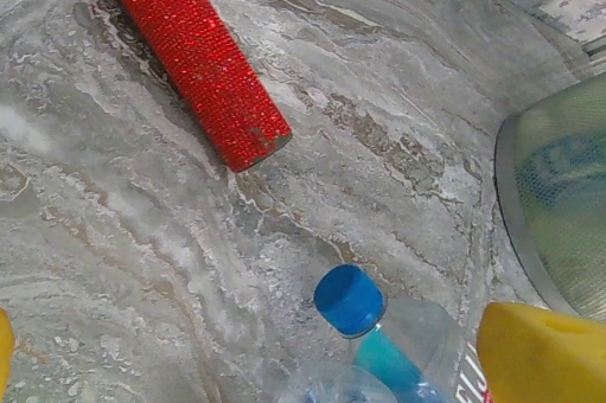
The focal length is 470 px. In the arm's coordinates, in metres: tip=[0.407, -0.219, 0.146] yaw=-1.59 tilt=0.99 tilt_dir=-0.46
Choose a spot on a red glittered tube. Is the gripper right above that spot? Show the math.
Red glittered tube: pixel (178, 20)
Spot straight below the gripper: (77, 344)
Error right in the picture ≈ 0.018 m
Error up in the picture ≈ 0.144 m
Picture right, in the arm's axes = (cos(yaw), sin(yaw)) = (cos(-1.59), sin(-1.59)) = (-0.019, -1.000)
Picture up, in the arm's axes = (-sin(yaw), cos(yaw)) = (1.000, -0.019)
Move = error right × picture right + error up × picture up = 0.018 × (-0.019, -1.000) + 0.144 × (1.000, -0.019) = (0.144, -0.021) m
Goal = tip + move = (0.407, -0.219) + (0.144, -0.021) = (0.551, -0.240) m
Length of the move = √(0.144² + (-0.021)²) = 0.146 m
Lined up (within 0.02 m)? 0.146 ≥ 0.02, so no
